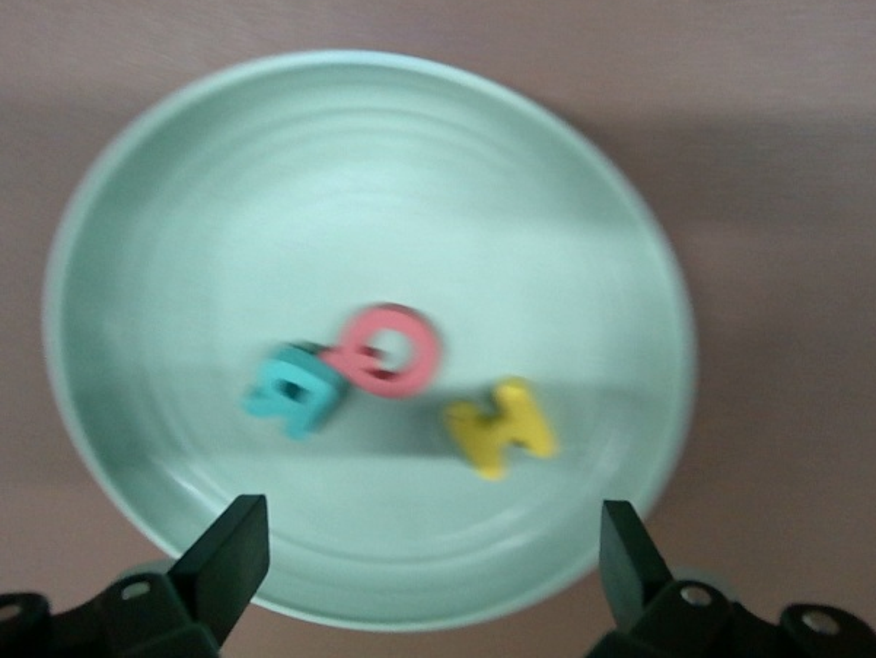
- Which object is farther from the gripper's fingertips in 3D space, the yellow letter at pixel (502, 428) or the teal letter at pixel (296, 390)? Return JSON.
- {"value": "teal letter"}
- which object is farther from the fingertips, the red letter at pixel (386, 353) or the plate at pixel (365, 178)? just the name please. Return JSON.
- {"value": "plate"}
